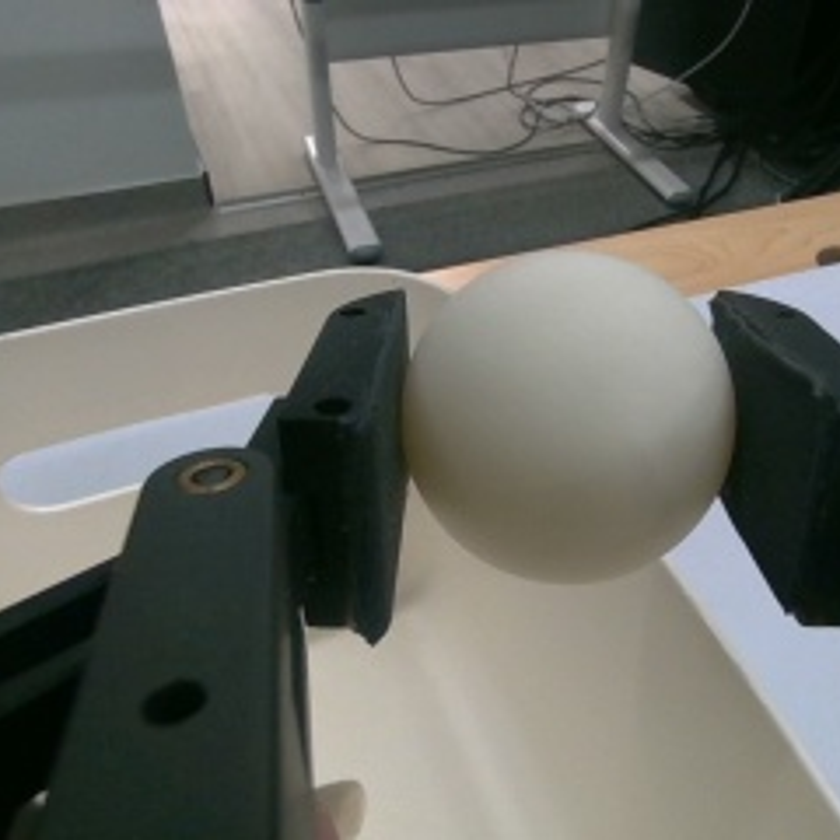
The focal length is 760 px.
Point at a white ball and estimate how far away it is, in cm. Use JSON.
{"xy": [568, 421], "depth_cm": 9.6}
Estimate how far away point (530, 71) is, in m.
2.39
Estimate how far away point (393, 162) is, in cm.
192.2
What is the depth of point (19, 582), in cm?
22.5
